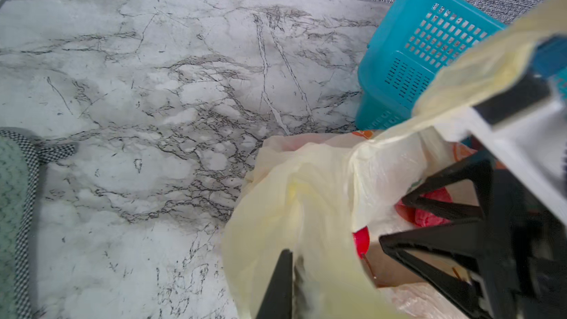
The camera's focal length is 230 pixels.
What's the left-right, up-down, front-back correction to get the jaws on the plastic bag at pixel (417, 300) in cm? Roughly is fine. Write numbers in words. Right eleven centimetres; down thirteen centimetres; forward five centimetres
